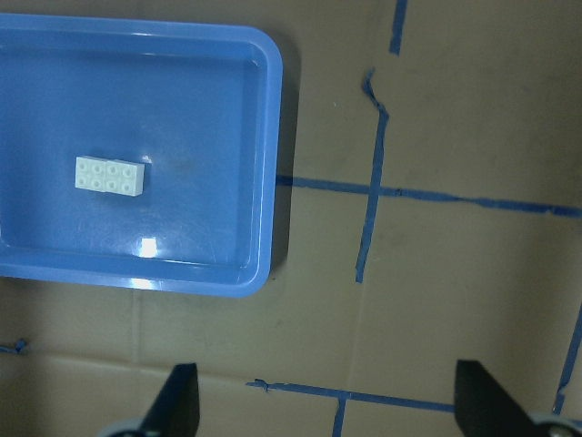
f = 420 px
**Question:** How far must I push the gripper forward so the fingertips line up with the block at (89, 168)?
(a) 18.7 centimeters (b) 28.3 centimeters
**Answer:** b

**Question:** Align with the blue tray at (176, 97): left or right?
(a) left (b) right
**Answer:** a

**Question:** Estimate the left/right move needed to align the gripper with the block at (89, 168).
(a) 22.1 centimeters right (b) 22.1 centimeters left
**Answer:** b

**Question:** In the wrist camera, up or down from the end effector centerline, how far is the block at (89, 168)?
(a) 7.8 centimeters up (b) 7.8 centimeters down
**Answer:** a

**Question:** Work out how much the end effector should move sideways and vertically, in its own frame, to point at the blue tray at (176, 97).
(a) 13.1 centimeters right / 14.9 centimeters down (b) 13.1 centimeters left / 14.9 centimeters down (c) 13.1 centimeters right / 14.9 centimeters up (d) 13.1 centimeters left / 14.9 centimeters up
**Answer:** d

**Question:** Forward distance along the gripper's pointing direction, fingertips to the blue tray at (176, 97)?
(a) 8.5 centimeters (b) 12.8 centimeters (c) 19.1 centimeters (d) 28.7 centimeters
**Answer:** d

